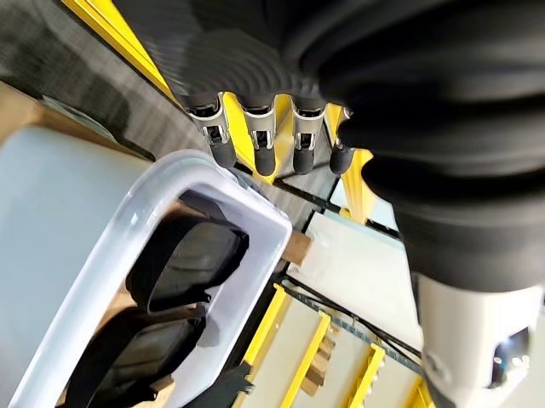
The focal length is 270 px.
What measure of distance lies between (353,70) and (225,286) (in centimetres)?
56.2

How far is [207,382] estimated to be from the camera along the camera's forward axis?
21.19 inches

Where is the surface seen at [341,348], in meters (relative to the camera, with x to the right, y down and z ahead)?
(0.359, 0.725, 1.497)

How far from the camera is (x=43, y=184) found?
0.961 ft

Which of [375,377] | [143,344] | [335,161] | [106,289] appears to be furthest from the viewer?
[375,377]

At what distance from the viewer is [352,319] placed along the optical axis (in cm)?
161.3

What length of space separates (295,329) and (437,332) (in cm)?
165.8

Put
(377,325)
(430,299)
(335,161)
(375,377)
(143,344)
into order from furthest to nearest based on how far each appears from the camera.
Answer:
(377,325) > (375,377) > (143,344) > (335,161) > (430,299)

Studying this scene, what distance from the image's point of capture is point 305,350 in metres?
1.547

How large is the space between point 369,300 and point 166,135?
146.1cm

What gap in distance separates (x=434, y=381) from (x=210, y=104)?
12.8 cm

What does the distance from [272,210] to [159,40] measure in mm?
379

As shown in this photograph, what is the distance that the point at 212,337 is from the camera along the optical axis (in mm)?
554

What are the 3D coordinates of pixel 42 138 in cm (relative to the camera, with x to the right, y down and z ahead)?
(-28.7, -9.9, 32.3)

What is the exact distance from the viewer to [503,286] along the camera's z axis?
0.057 m

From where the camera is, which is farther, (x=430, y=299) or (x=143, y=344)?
(x=143, y=344)

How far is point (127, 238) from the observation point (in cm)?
20.3

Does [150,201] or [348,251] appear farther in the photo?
[348,251]

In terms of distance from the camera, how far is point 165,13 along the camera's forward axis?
0.060 m

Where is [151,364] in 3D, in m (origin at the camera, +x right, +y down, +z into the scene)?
(-0.208, 0.237, 0.439)

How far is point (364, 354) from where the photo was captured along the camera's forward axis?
1458mm

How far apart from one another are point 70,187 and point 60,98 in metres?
0.384
